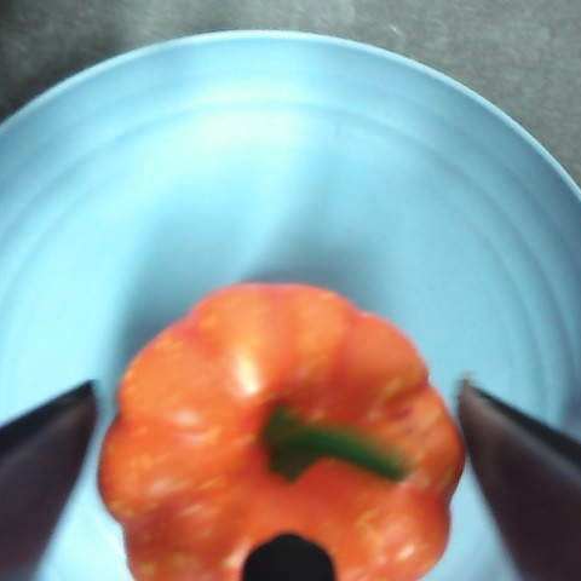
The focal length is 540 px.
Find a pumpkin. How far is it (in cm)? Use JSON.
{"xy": [282, 429], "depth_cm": 10.2}
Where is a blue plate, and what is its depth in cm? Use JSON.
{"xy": [247, 145], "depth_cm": 16.6}
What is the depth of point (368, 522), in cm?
10.3
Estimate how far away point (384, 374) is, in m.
0.108
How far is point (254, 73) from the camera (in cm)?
15.5
